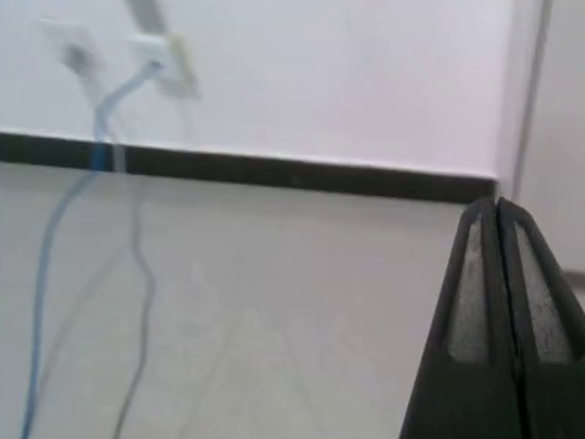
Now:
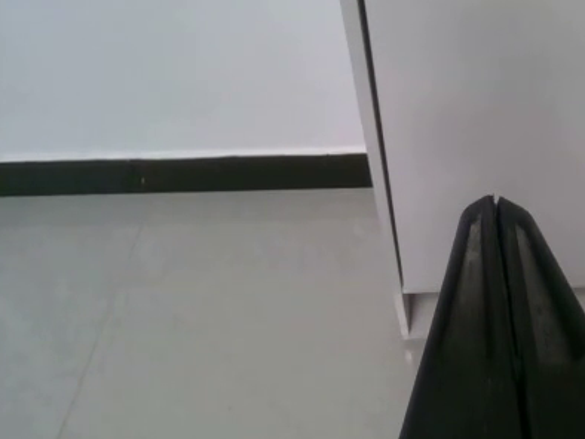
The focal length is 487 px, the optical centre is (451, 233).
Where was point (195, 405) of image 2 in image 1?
[328, 343]
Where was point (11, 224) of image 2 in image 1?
[196, 200]
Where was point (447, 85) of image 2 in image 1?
[577, 105]
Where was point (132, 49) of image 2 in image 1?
[325, 79]
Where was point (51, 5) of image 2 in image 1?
[283, 45]
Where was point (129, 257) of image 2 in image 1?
[281, 233]
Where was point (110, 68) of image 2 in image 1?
[305, 91]
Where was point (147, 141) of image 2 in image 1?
[310, 147]
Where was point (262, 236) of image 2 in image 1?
[382, 229]
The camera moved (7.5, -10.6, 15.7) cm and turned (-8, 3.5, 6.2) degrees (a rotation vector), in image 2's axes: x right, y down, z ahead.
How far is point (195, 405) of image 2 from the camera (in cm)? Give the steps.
In image 1: (328, 343)
Lens distortion: small
Without the rotation = (328, 343) rotated by (8, -3.5, -6.2) degrees = (308, 289)
Disparity in y = 289 − 405 = -116 px
Pixels from centre = 289 − 233 = 56 px
Depth = (focal length × move down − pixels from centre × move ahead) / disparity = (487 × (-10.6) − 56 × 15.7) / (-116) = (-5162.2 − 879.2) / (-116) = -6041.4 / (-116) = 52.1 cm
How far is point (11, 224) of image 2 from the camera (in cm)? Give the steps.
In image 1: (196, 200)
Lens distortion: small
Without the rotation = (196, 200) rotated by (8, -3.5, -6.2) degrees = (146, 159)
Disparity in x = 146 − 11 = 135 px
Pixels from centre = 146 − 451 = -305 px
Depth = (focal length × move right − pixels from centre × move ahead) / disparity = (487 × 7.5 − (-305) × 15.7) / 135 = (3652.5 − (-4788.5)) / 135 = 8441 / 135 = 62.5 cm
